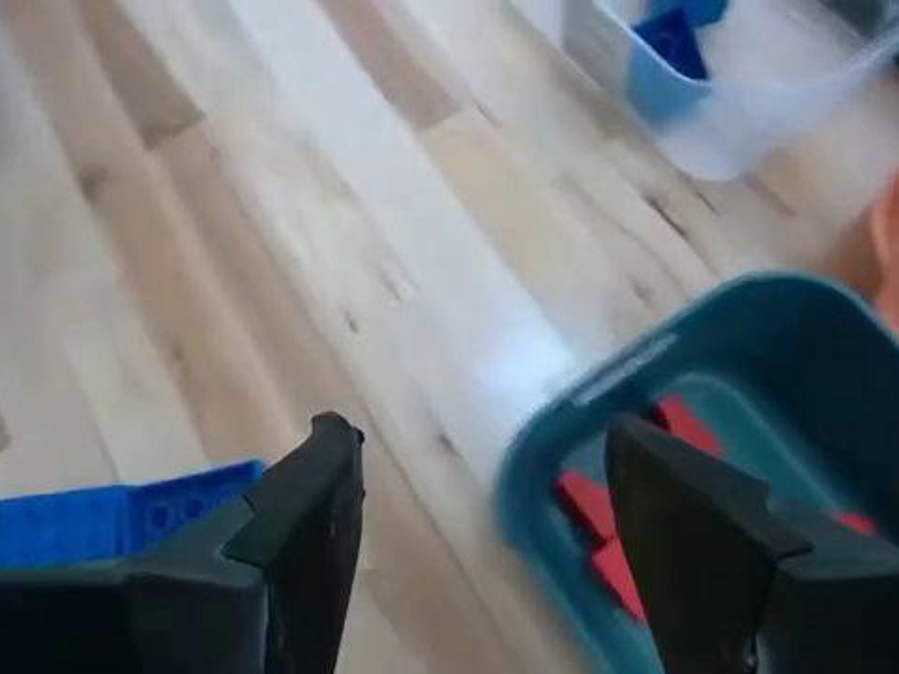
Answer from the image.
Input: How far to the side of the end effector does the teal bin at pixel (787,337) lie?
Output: Measured sideways from the fingers, the position of the teal bin at pixel (787,337) is 5.1 in to the right.
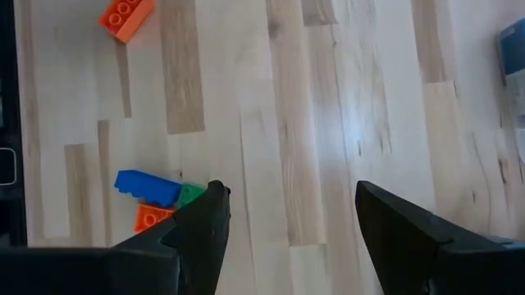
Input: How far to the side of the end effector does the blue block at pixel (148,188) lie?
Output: Measured sideways from the fingers, the position of the blue block at pixel (148,188) is 5.6 in to the left.
